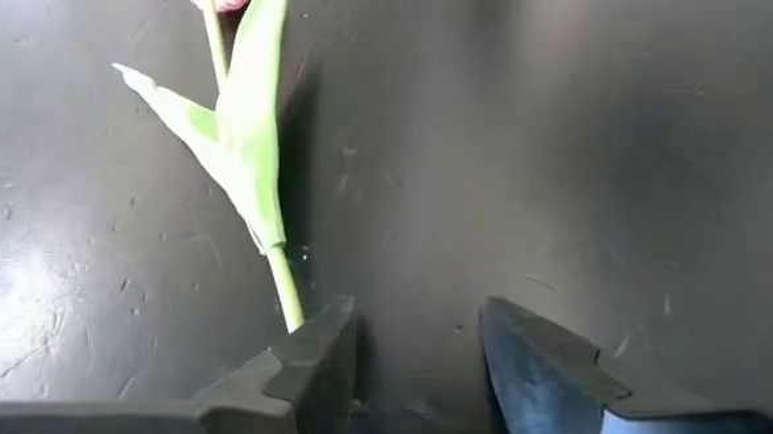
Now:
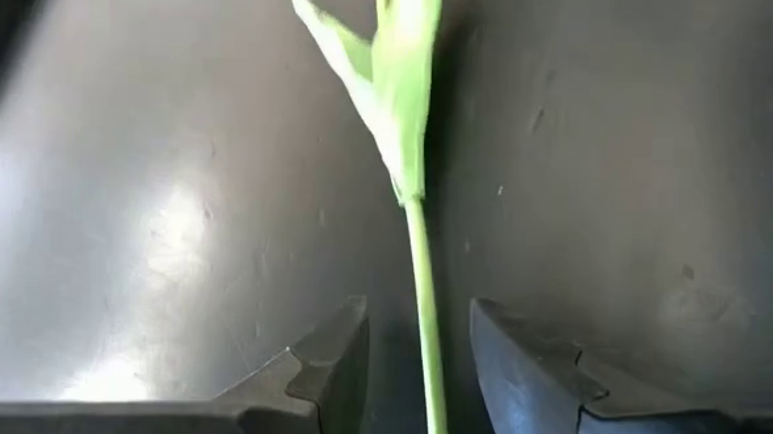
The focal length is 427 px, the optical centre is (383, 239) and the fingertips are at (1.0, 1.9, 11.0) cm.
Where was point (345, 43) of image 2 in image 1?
[185, 108]
